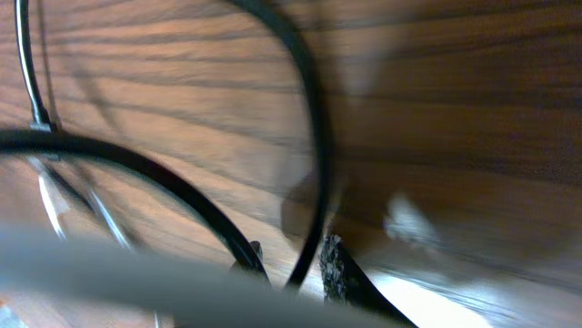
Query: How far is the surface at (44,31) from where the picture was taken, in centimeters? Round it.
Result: 13 cm
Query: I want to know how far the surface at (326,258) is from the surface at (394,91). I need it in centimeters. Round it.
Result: 5 cm
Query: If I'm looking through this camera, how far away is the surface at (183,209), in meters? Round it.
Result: 0.13 m
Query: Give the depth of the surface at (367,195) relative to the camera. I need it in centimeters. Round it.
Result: 8 cm
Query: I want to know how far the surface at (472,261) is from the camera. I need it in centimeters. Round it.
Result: 7 cm
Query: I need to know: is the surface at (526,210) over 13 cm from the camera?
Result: No
